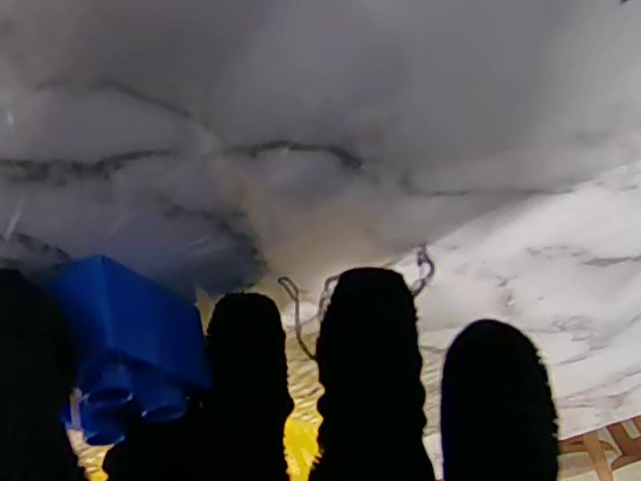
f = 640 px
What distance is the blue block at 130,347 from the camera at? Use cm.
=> 10.1 cm
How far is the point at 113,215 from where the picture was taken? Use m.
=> 0.103 m
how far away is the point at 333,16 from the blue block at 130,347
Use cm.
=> 5.8 cm
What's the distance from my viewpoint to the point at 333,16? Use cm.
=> 8.4 cm
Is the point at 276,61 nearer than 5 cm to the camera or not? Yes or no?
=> no
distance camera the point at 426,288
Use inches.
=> 6.3 in
